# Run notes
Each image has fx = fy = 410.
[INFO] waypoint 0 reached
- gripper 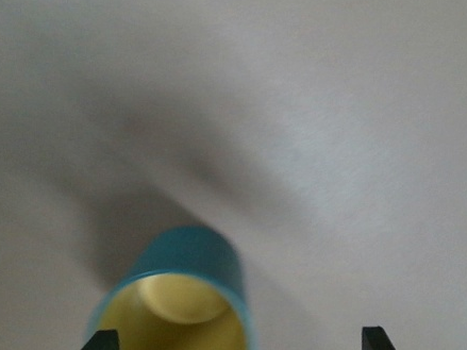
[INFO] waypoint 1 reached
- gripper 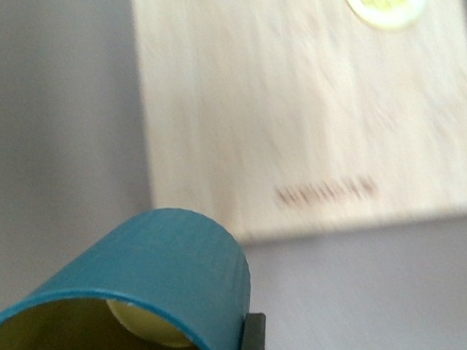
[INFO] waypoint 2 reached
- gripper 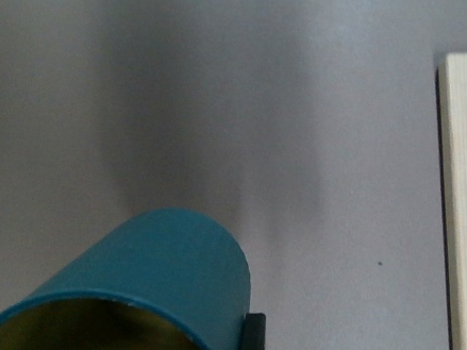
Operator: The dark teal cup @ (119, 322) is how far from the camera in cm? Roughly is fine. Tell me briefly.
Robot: Roughly 20 cm.
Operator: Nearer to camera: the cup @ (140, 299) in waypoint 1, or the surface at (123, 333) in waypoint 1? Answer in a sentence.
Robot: The cup @ (140, 299) in waypoint 1 is closer.
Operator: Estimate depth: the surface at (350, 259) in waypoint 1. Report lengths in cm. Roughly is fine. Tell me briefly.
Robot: 29 cm.
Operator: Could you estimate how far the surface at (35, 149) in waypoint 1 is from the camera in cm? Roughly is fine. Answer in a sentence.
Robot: The camera is 32 cm from the surface at (35, 149) in waypoint 1.
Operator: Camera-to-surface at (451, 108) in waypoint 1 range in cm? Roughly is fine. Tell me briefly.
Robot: Depth: 28 cm.
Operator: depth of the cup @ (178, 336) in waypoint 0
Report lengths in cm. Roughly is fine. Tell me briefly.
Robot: Close to 28 cm.
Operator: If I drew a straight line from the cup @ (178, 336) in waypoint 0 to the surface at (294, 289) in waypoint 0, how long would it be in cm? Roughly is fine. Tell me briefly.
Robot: Looks like 9 cm.
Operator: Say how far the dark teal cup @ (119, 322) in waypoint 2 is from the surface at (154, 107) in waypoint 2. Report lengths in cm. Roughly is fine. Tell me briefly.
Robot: ~14 cm
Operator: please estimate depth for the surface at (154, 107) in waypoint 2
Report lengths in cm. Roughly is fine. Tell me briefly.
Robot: Estimated at 28 cm.
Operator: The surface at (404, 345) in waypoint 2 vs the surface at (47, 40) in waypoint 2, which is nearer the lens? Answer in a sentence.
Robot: Pretty sure it's the surface at (404, 345) in waypoint 2.
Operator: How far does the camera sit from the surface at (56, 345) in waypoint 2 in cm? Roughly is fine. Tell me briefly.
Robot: 16 cm, roughly.
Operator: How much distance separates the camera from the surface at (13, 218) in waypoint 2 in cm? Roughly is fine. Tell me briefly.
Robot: Roughly 29 cm from the viewpoint.
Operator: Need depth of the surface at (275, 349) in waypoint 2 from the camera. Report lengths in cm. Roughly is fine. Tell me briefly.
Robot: Around 25 cm.
